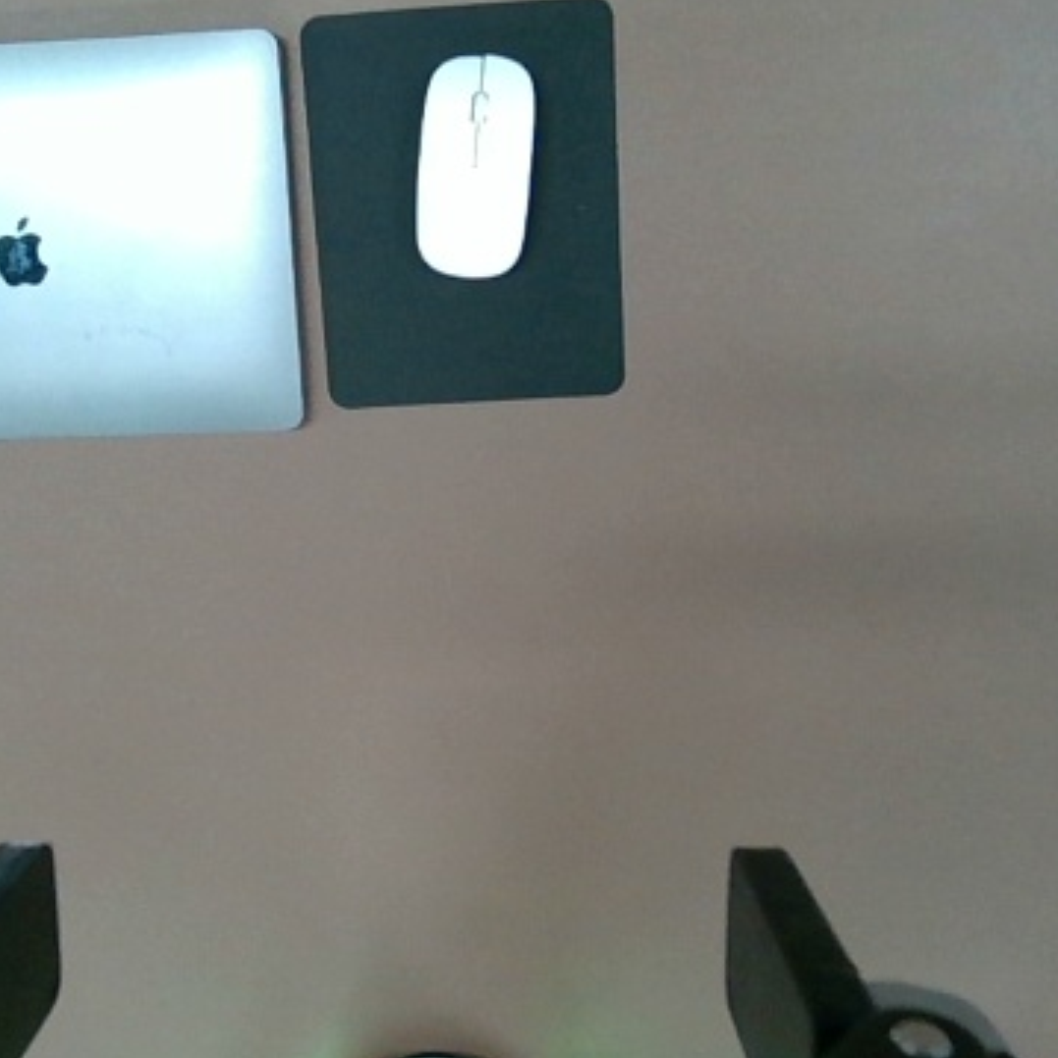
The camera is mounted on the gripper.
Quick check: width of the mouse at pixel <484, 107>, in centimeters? 5.8 centimeters
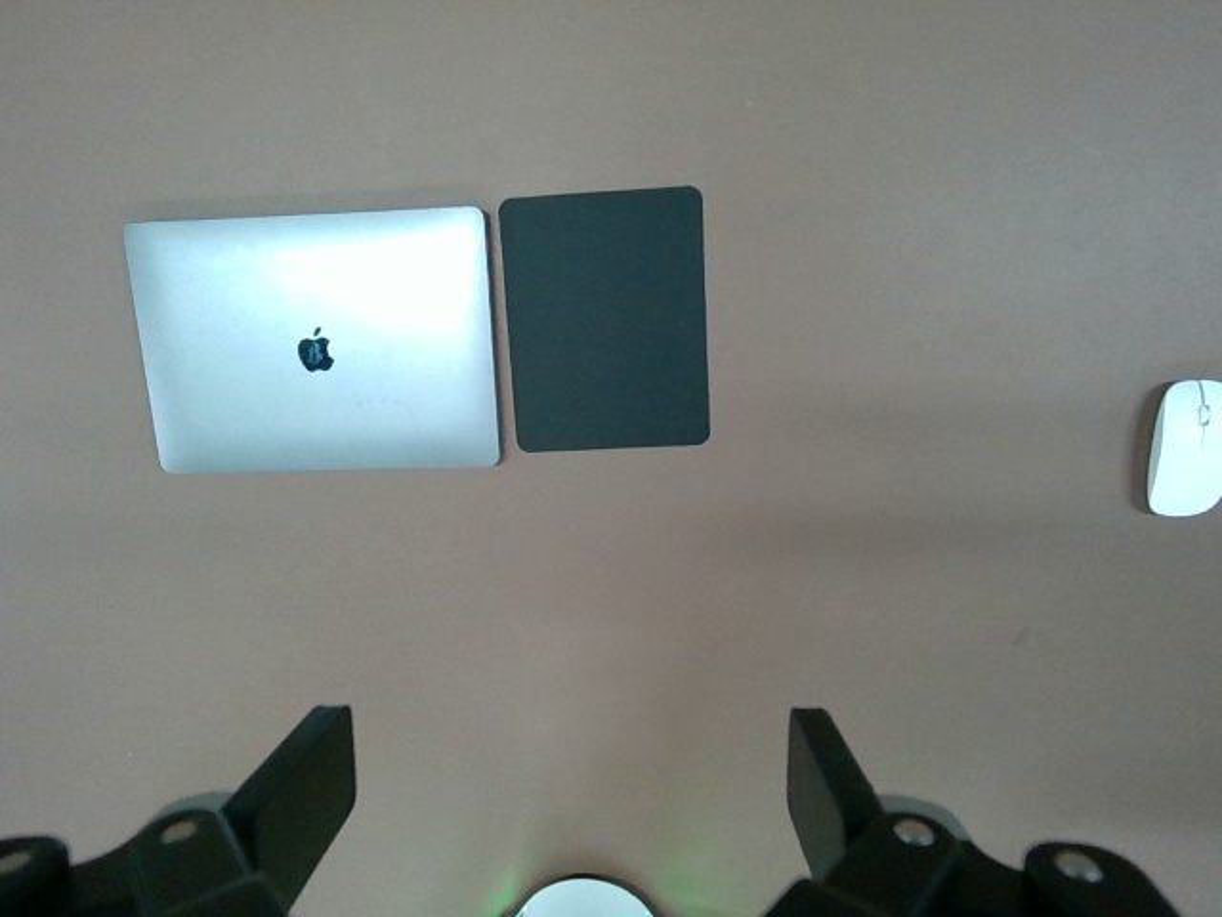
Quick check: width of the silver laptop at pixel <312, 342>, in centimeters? 21.0 centimeters
